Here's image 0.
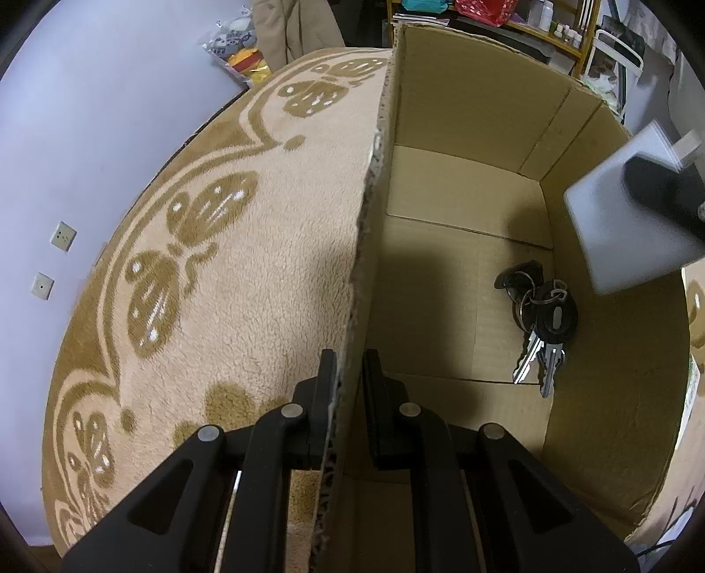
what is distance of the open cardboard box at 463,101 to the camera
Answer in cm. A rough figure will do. I'd say 14 cm.
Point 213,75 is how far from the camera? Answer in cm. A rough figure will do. The depth is 73 cm.
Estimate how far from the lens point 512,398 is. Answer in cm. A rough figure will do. 14 cm or so.
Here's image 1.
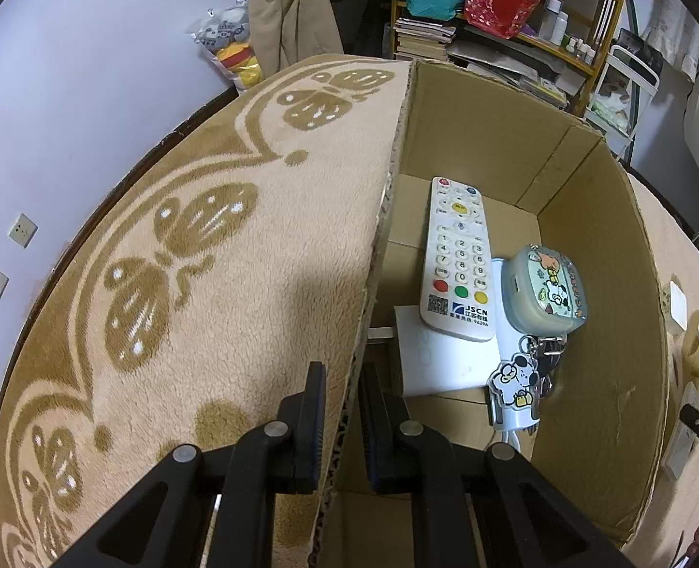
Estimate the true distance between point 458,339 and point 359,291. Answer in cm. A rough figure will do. About 7 cm apart.
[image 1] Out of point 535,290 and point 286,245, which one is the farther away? Point 286,245 sits farther back.
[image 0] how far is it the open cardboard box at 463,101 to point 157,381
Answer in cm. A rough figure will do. Roughly 31 cm.
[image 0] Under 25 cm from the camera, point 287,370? Yes
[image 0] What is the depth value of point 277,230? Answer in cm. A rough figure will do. Roughly 20 cm from the viewpoint.
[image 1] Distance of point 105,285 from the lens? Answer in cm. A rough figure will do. Approximately 21 cm.
